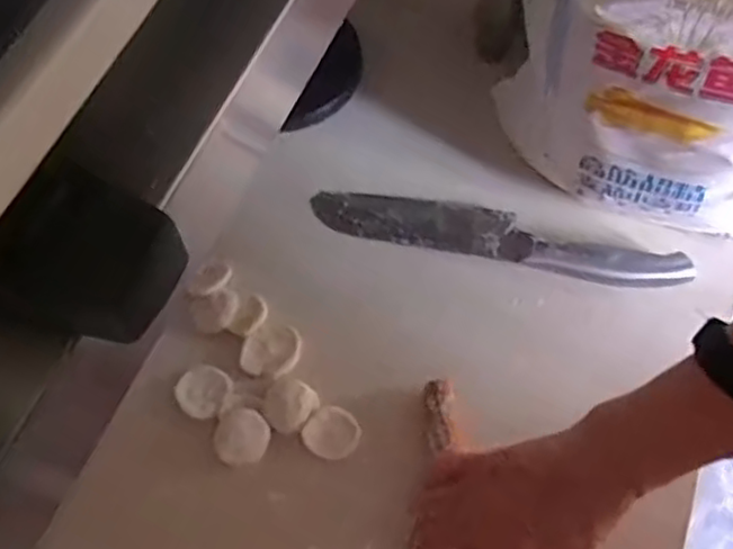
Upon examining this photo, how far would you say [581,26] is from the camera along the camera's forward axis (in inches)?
17.88

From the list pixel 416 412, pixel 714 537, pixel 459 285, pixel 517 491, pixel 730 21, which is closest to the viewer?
pixel 730 21

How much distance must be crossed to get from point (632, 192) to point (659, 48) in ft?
0.451

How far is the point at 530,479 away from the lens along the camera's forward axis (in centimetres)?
44.8

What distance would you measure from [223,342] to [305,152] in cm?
17.8

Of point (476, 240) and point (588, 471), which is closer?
point (588, 471)

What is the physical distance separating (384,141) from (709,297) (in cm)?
28.8

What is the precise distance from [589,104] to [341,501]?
1.042ft

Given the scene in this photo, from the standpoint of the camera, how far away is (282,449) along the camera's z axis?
1.712 feet

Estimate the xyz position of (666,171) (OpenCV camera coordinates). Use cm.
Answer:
(20.5, -7.1, 51.2)

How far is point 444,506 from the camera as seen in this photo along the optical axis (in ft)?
1.496

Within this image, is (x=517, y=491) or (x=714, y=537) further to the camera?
(x=714, y=537)

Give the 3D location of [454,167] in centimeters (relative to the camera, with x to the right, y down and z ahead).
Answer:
(7.5, -9.2, 63.7)

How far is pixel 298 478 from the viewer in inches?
20.29

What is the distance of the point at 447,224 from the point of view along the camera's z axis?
60.4 centimetres

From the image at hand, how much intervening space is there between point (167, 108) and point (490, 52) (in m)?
0.293

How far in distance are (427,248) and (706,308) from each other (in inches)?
8.51

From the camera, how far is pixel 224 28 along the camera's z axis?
54.2 centimetres

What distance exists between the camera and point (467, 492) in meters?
0.455

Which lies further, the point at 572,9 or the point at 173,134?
the point at 173,134

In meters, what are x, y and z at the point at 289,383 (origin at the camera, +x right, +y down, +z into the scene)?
(-0.055, 0.078, 0.539)

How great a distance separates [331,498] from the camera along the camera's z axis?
1.683ft

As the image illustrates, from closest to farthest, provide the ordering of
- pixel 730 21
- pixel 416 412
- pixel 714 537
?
1. pixel 730 21
2. pixel 416 412
3. pixel 714 537
